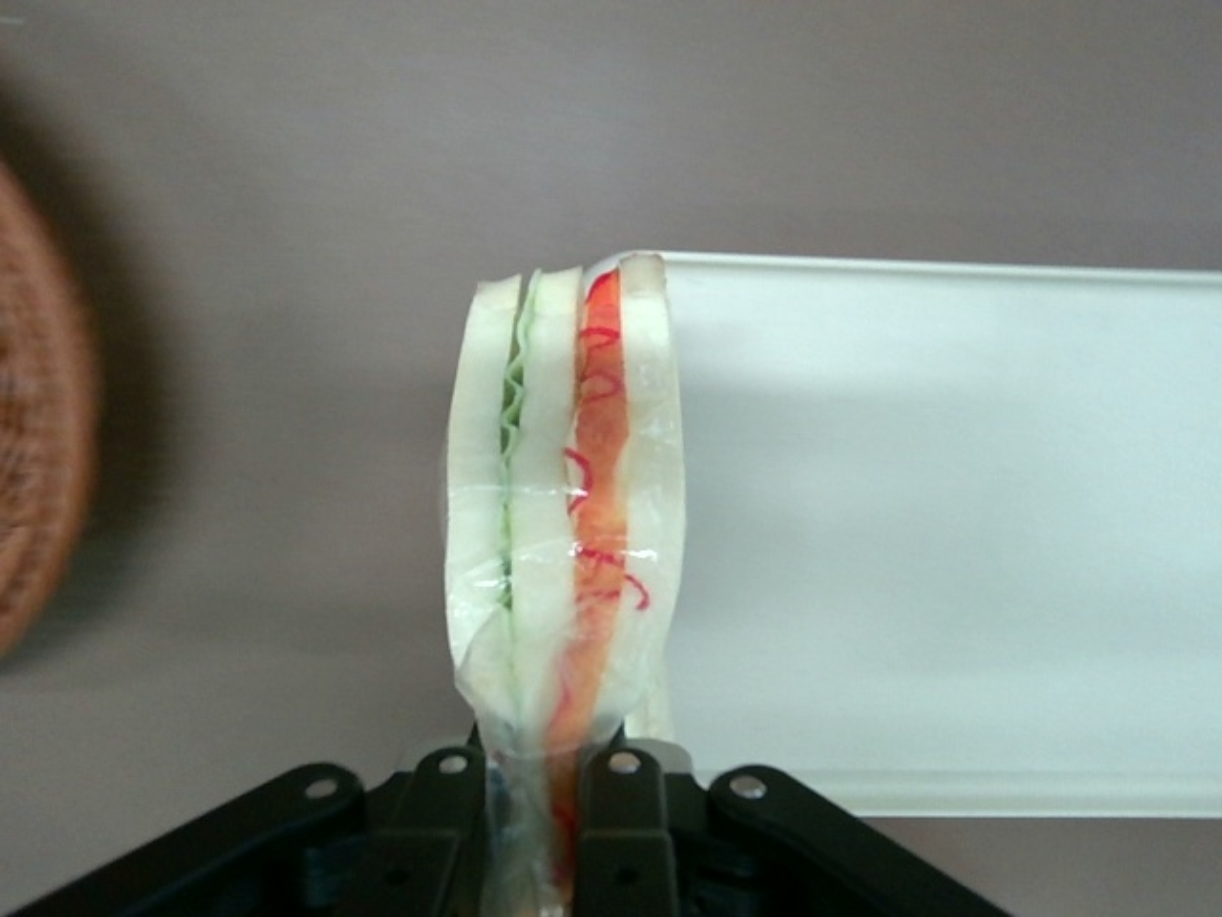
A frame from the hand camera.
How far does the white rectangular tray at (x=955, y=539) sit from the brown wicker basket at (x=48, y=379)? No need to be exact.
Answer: ~36 cm
